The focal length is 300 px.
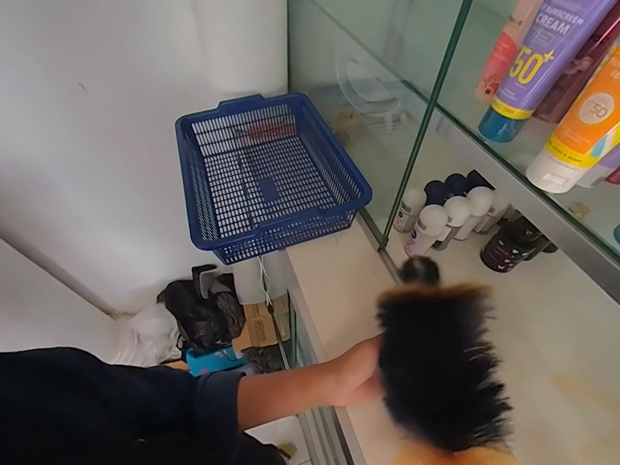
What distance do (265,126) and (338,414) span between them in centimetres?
56.8

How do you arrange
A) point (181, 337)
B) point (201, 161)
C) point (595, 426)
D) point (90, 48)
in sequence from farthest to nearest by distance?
point (181, 337) → point (201, 161) → point (90, 48) → point (595, 426)

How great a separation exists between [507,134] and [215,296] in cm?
125.5

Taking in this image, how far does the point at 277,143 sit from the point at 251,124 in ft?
0.22

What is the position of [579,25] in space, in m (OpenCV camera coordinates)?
(0.186, -0.143, 0.205)

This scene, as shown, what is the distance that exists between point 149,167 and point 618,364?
1.30 meters

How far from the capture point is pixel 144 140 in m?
0.96

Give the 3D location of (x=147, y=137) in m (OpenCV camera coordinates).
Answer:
(-0.525, -0.307, 0.958)

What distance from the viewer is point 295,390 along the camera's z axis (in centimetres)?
34.2

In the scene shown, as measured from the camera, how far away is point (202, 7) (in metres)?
0.60

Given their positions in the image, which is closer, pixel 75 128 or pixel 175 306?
pixel 75 128

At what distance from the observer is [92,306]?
1.23m

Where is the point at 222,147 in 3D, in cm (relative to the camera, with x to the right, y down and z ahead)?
(-19.5, -18.9, 65.8)

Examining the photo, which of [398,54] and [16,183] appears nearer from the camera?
[398,54]

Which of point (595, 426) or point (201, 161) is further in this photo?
point (201, 161)

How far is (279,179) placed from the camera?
60.1cm

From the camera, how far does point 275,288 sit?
1.30m

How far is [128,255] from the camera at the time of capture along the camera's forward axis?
1.28 m

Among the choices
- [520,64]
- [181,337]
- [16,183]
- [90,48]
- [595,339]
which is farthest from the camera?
[181,337]

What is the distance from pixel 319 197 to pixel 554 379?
0.44 m

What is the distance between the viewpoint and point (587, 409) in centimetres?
36.3

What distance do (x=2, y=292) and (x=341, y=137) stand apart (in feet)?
4.30

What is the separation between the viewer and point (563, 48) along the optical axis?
217 millimetres
